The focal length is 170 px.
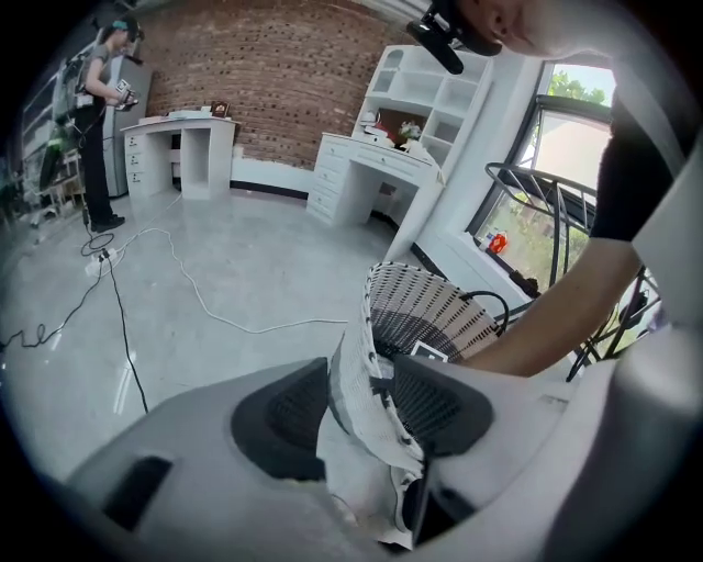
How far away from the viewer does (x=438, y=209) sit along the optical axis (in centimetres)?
138.7

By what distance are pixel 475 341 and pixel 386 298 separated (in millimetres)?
271

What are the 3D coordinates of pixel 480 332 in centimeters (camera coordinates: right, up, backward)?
(32.0, -14.5, -36.2)

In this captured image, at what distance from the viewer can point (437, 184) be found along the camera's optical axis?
3.668ft

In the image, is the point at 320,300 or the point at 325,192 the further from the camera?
the point at 325,192

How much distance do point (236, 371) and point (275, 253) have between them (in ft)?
2.261

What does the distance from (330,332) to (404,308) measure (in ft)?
1.117

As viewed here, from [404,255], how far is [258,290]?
1278mm

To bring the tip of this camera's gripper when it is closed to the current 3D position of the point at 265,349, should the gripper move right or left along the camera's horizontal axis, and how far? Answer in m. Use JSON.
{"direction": "left", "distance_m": 0.324}

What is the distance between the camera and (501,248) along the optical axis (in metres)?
1.081

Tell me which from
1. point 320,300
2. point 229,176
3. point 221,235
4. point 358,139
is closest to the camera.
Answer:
point 320,300

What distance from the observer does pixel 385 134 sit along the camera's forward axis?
97.4 centimetres

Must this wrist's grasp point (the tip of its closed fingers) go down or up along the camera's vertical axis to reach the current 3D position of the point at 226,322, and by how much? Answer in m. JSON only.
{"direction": "down", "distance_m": 0.118}

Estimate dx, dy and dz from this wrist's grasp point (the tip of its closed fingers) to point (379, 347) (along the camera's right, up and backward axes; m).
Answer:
(0.071, -0.200, -0.451)

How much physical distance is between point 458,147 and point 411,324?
1.456 m

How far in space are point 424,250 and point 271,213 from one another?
4.769 feet

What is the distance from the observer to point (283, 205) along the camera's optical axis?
156.8cm

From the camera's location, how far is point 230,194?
1427mm

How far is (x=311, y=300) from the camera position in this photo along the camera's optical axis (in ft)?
2.457

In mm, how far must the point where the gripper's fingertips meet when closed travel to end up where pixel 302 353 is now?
523

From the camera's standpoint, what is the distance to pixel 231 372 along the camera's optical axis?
15.78 inches

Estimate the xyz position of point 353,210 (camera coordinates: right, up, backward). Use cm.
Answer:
(-4.0, 65.8, -158.1)

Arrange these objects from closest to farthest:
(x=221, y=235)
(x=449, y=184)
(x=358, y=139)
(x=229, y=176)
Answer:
1. (x=221, y=235)
2. (x=358, y=139)
3. (x=449, y=184)
4. (x=229, y=176)

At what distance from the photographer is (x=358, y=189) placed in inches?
56.42

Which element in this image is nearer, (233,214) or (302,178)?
(233,214)

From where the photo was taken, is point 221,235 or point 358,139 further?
point 358,139

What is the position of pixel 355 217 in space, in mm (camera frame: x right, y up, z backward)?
(-19, 616, -1691)
